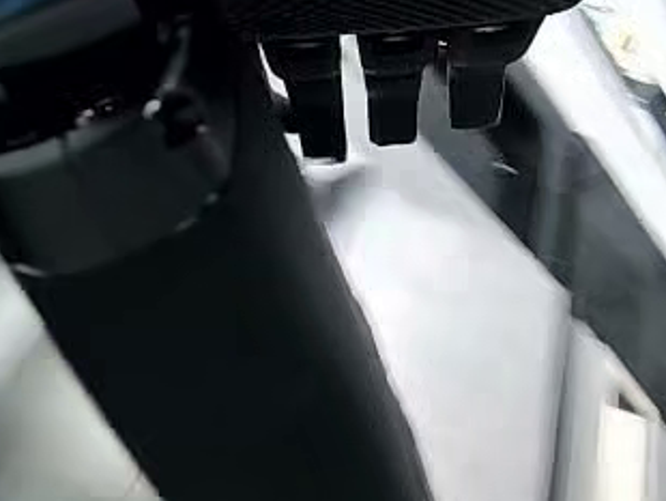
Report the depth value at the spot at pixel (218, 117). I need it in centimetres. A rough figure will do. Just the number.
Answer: 7
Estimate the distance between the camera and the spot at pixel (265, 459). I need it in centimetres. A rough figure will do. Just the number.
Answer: 9
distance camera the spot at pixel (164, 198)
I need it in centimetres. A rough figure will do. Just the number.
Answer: 7
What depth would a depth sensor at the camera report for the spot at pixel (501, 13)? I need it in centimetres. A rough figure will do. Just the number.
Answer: 8
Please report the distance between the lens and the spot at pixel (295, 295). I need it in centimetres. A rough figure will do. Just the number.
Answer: 8
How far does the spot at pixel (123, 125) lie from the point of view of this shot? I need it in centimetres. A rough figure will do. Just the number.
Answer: 6
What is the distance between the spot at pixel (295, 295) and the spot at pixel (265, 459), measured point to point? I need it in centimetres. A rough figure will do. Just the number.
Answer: 3
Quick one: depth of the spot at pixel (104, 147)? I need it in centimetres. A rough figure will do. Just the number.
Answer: 6
